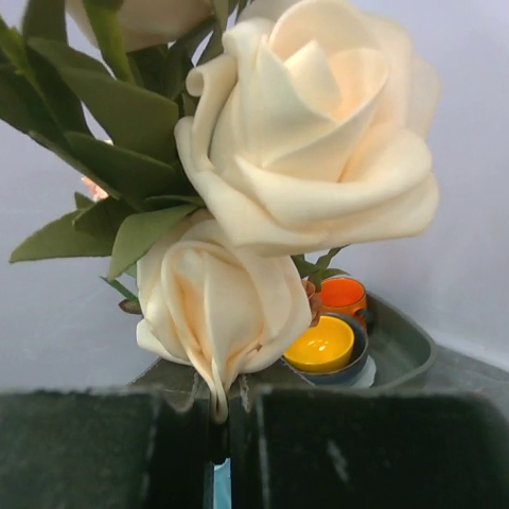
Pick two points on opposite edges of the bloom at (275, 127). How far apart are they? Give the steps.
Actual size ≈ 5.7 cm
Opposite edges: (176, 127), (427, 127)
Apparent size = 427 - 176 = 251 px
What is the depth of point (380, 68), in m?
0.084
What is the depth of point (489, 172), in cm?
52.4
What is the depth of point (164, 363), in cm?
9.3
